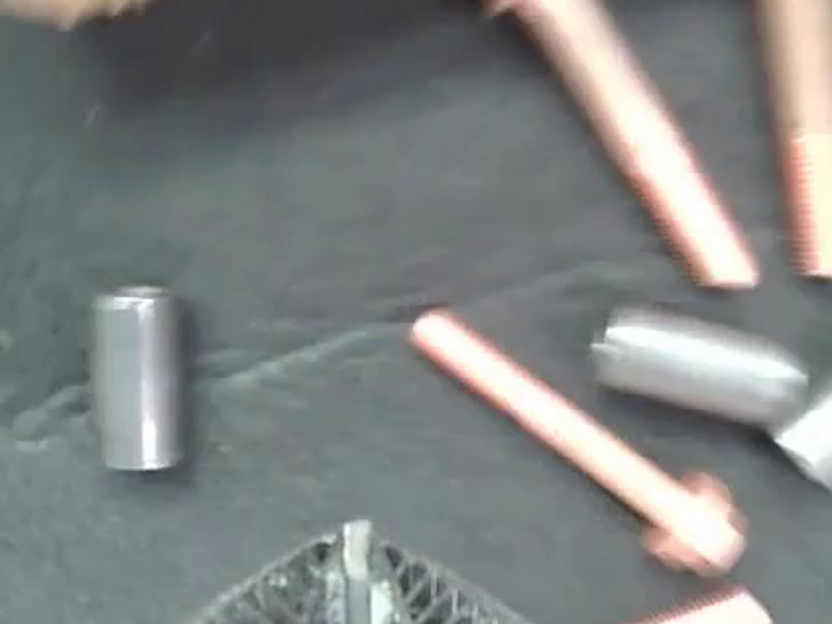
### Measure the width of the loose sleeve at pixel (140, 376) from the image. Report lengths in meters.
about 0.019 meters

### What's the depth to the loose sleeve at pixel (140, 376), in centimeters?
about 16.9 centimeters

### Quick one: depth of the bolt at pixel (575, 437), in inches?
about 6.7 inches

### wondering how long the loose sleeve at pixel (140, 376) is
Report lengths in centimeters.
about 3.6 centimeters

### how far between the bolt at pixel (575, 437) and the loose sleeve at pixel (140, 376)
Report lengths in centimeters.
about 8.3 centimeters

